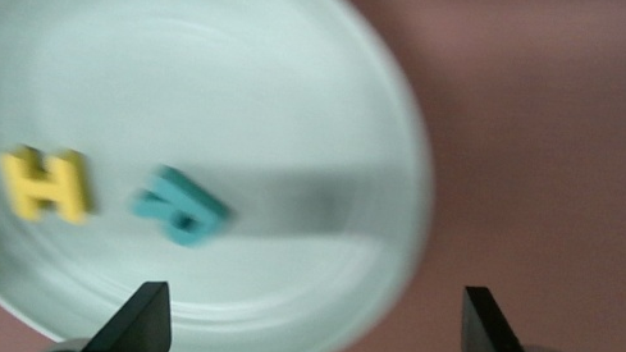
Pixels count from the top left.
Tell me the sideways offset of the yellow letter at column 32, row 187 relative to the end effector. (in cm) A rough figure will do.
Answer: 12 centimetres left
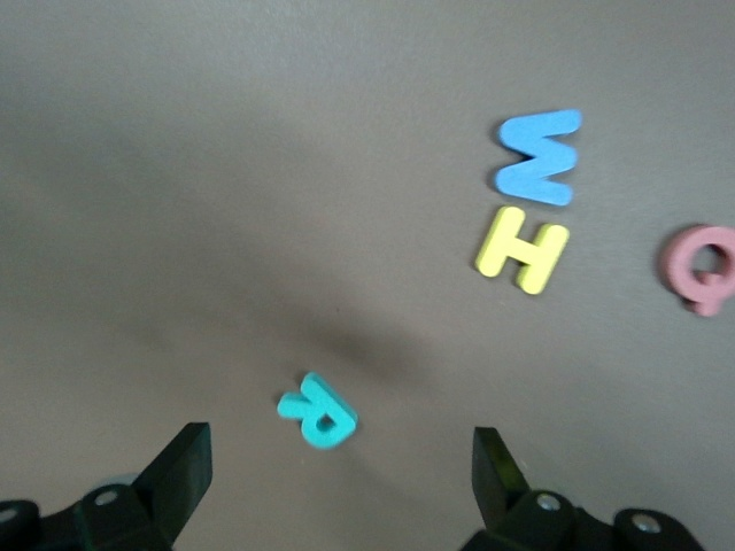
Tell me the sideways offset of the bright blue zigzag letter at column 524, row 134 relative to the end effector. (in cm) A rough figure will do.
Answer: 7 centimetres right
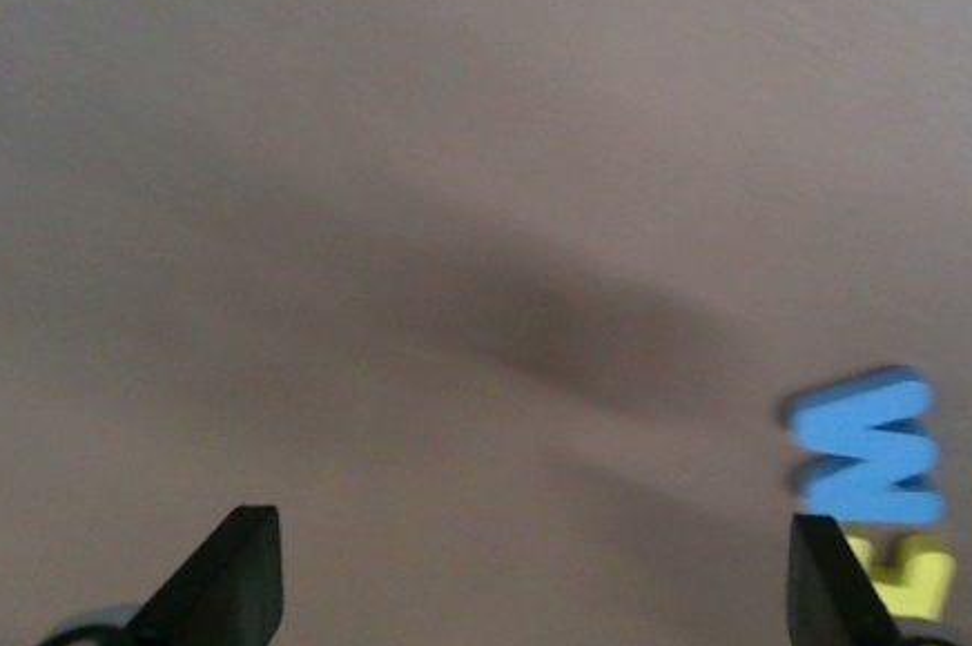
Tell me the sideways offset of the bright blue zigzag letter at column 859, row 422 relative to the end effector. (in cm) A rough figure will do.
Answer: 7 centimetres right
